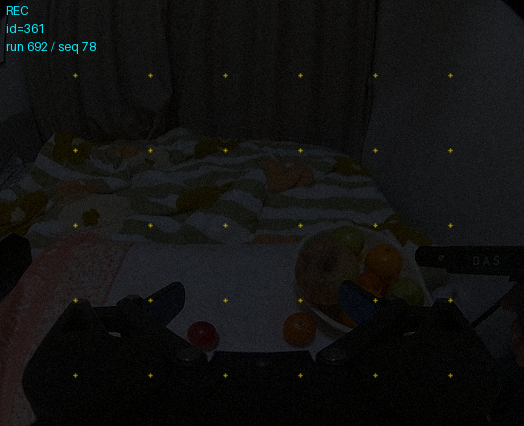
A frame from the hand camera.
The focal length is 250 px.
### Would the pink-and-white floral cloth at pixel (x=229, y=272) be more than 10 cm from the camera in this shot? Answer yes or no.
yes

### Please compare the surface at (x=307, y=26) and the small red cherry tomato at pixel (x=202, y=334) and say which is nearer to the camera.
the small red cherry tomato at pixel (x=202, y=334)

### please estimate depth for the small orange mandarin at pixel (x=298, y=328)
about 25.0 cm

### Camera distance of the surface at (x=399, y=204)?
about 98.9 cm

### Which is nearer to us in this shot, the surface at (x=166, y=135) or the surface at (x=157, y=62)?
the surface at (x=157, y=62)

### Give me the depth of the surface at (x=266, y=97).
about 120.7 cm

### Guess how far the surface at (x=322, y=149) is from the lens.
about 123.2 cm

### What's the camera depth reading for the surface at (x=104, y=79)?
about 93.6 cm

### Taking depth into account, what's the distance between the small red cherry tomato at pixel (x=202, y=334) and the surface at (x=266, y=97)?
about 127.9 cm

